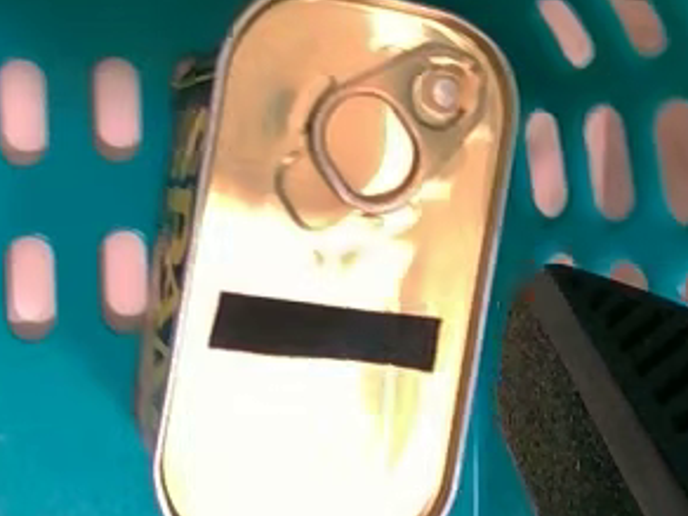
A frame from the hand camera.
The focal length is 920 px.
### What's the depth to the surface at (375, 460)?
167 millimeters

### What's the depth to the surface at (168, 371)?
154 millimeters

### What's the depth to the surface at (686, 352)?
99 millimeters

